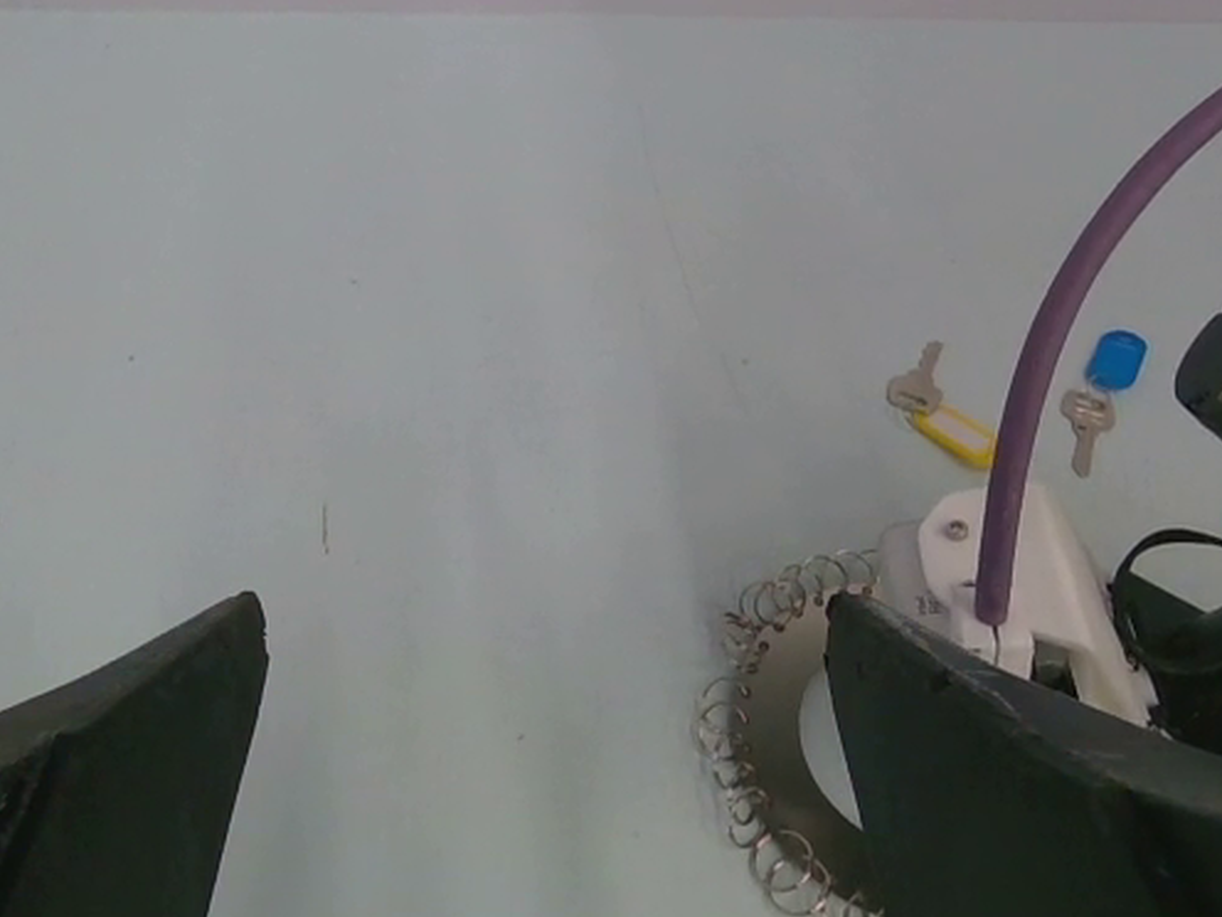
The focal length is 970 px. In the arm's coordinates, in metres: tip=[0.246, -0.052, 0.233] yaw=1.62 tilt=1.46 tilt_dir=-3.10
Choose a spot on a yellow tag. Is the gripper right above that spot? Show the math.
Yellow tag: pixel (952, 430)
Spot straight below the gripper: (508, 909)
Gap right in the image ≈ 0.212 m
Gap up in the image ≈ 0.218 m
Image right, in the arm's axes = (cos(yaw), sin(yaw)) = (cos(1.62), sin(1.62)) = (-0.049, 0.999)
Image up, in the arm's axes = (-sin(yaw), cos(yaw)) = (-0.999, -0.049)
Move = gap right × image right + gap up × image up = 0.212 × (-0.049, 0.999) + 0.218 × (-0.999, -0.049) = (-0.228, 0.201) m
Goal = tip + move = (0.246, -0.052) + (-0.228, 0.201) = (0.018, 0.149) m
Distance to move = √((-0.228)² + 0.201²) = 0.304 m
Lined up (within 0.02 m)? 0.304 ≥ 0.02, so no
